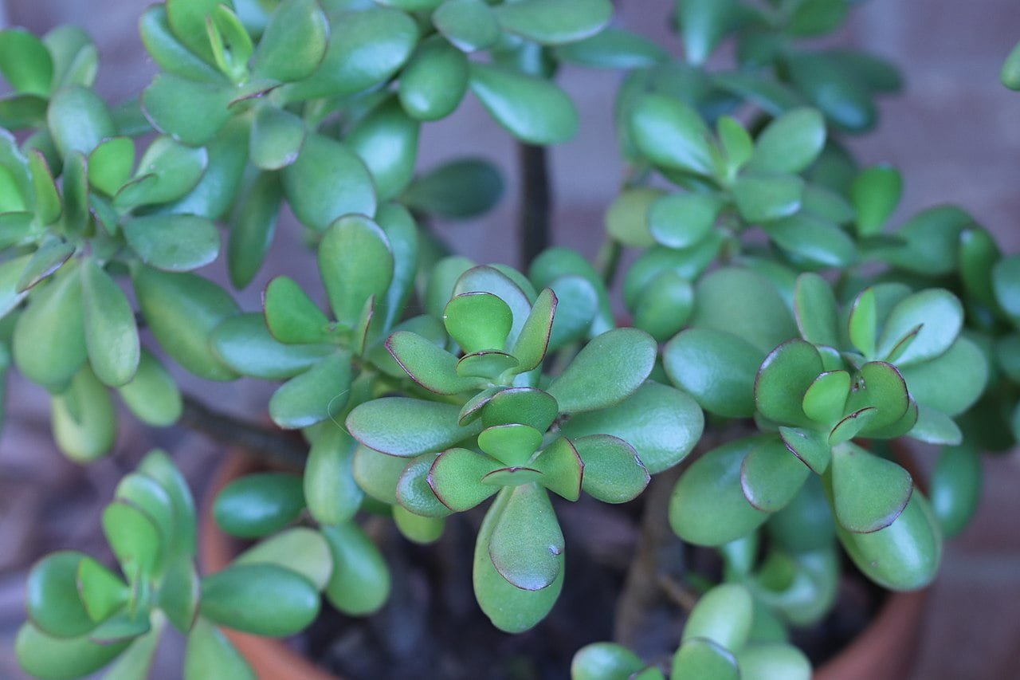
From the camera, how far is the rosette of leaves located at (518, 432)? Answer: Roughly 402 mm
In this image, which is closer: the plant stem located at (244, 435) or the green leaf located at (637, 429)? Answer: The green leaf
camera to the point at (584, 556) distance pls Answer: Roughly 694 mm
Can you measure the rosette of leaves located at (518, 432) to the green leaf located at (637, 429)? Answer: Roughly 39 mm
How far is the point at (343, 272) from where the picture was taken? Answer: Roughly 455 mm
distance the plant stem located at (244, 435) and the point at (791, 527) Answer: Roughly 202 mm
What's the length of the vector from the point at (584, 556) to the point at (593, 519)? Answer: Roughly 29 mm
